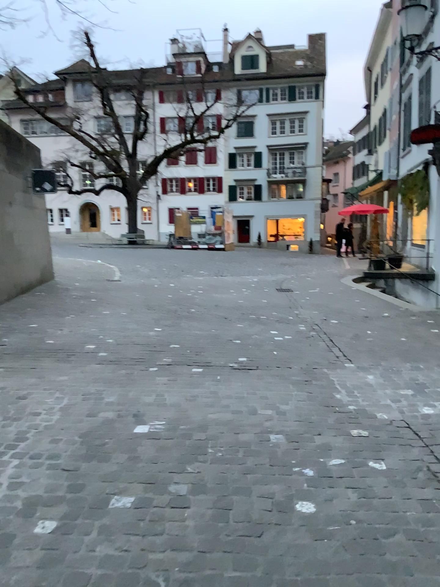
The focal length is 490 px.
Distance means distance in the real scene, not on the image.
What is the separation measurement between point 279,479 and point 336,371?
2153 mm

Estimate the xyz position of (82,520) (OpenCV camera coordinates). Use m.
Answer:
(-0.62, 1.05, 2.19)

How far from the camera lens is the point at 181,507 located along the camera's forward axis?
2.31 m

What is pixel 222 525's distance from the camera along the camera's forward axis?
86.0 inches

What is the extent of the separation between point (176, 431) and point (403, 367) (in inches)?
101

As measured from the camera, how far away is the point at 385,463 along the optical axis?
281 cm

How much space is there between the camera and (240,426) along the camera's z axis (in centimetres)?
329

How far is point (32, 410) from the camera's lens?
351 cm

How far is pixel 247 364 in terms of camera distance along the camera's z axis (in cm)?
478

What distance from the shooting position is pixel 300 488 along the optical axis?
252cm

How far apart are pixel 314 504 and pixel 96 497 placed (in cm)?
106

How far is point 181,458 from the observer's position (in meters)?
2.81

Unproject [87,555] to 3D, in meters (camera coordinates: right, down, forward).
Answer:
(-0.53, 1.08, 1.96)

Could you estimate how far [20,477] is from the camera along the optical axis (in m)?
2.56

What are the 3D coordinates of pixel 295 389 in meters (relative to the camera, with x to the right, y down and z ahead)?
(0.64, 0.86, 4.07)

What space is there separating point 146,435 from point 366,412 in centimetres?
162
